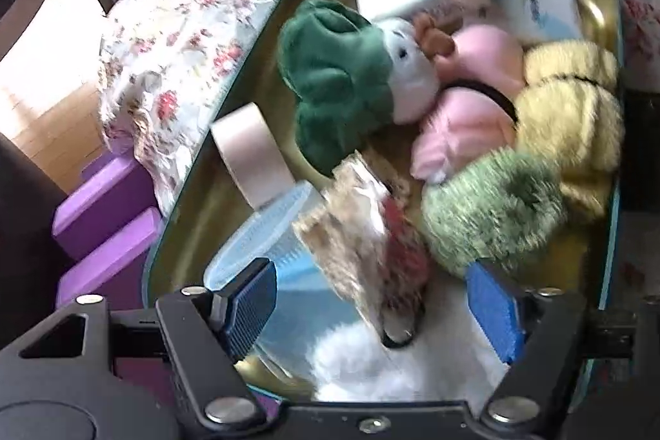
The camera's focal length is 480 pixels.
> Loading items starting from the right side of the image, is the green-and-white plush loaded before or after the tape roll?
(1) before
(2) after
(1) before
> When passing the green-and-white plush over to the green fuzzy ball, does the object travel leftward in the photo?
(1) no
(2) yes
(1) no
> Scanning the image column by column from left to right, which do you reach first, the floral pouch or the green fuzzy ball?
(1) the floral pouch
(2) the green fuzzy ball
(1) the floral pouch
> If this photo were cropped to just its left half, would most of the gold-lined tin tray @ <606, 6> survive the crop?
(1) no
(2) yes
(1) no
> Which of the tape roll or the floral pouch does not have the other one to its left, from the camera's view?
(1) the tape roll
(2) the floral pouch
(1) the tape roll
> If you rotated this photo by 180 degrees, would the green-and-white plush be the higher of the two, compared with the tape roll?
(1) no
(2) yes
(1) no
